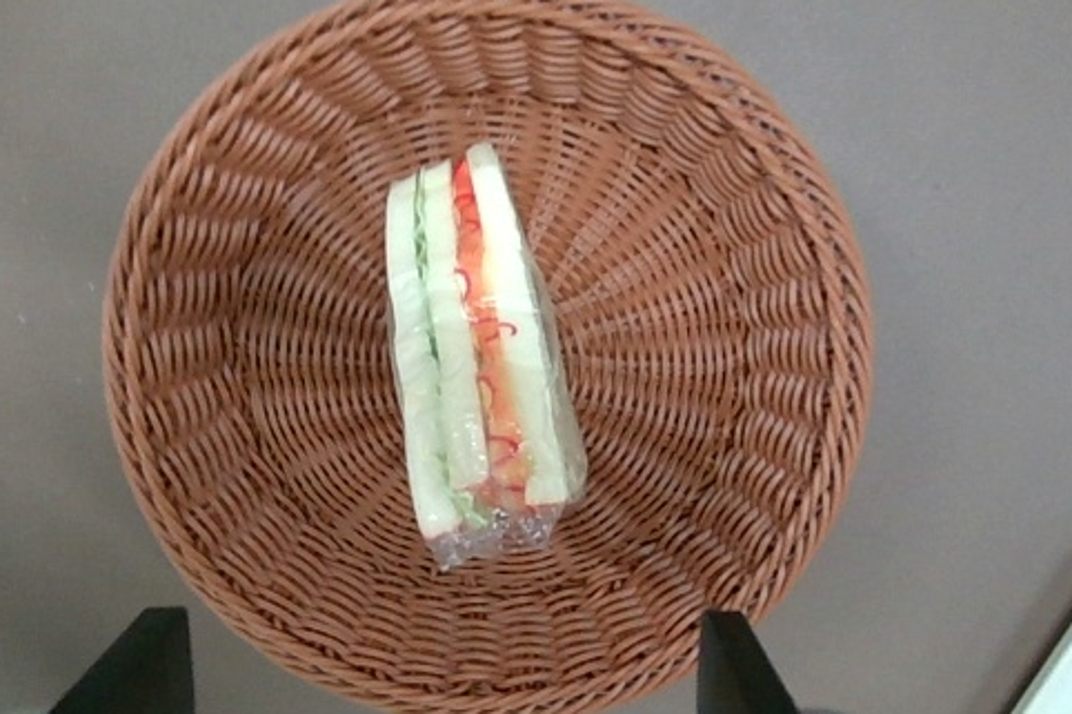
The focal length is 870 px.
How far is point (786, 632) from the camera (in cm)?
40.6
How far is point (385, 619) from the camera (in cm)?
37.6
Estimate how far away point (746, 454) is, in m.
0.36
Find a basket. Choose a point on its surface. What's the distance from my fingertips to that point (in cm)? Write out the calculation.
Where the fingertips would meet: pixel (451, 623), depth ≈ 16.3 cm
Basket: pixel (683, 223), depth ≈ 35.5 cm
Forward = object depth − fingertip depth = 35.5 − 16.3 = 19.2 cm
Right of the fingertips ≈ 8.1 cm
Down from the fingertips ≈ -10.3 cm
Straight-line distance = √(forward² + right² + down²) = √(19.2² + 8.1² + (-10.3)²) = 23.2 cm
